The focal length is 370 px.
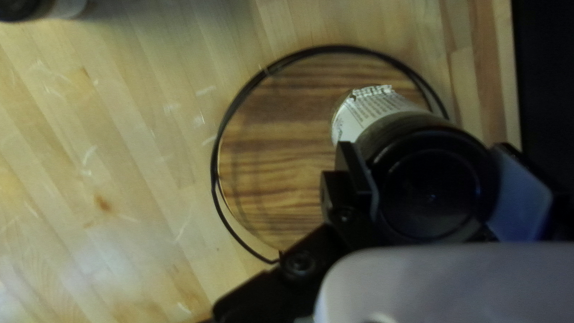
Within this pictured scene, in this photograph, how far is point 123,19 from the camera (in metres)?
0.327

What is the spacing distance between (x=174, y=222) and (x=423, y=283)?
1.225 ft

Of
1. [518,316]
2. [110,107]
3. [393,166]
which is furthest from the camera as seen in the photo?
[110,107]

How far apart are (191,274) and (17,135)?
233 millimetres

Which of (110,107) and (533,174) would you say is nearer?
(533,174)

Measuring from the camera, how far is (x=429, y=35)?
0.374 m

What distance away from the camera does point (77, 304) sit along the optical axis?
1.423 ft

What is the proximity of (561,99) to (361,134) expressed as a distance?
0.523 m

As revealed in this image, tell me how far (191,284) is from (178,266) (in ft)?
0.101

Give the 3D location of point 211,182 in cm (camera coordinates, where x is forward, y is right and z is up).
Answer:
(37.1, -7.6, -2.1)

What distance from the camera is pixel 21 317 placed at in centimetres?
42.9

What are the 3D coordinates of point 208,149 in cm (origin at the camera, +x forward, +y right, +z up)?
(38.5, -8.2, 1.2)

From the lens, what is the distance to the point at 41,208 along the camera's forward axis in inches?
15.05

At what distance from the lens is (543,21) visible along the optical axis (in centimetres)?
51.4

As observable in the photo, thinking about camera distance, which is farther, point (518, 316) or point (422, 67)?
point (422, 67)

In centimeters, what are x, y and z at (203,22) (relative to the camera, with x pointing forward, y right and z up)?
(33.7, -7.7, 12.7)

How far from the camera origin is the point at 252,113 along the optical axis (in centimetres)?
35.0

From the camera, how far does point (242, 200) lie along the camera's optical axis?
1.256 feet

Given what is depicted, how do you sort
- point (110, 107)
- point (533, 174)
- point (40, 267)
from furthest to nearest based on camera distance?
1. point (40, 267)
2. point (110, 107)
3. point (533, 174)

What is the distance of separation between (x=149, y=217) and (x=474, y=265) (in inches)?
14.98

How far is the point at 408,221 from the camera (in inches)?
6.19

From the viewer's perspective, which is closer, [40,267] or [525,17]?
[40,267]
